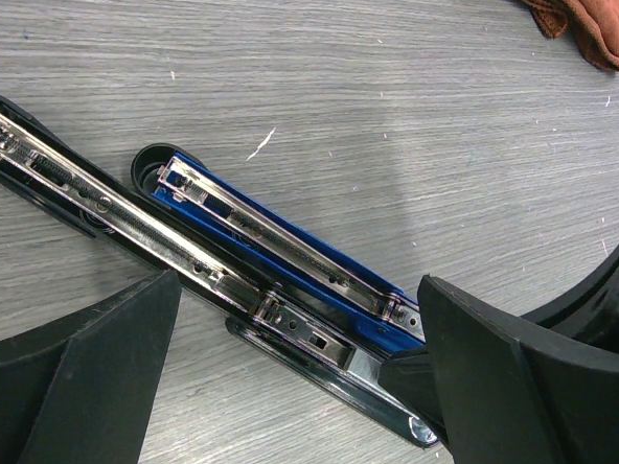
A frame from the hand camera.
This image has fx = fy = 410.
Question: Depth to the surface at [359, 326], please.
Answer: Approximately 8.6 inches.

Question: Checking: how far is the surface at [413, 358] from my camera right now?
Answer: Approximately 7.2 inches.

Question: Depth to the surface at [347, 358], please.
Answer: Approximately 7.8 inches.

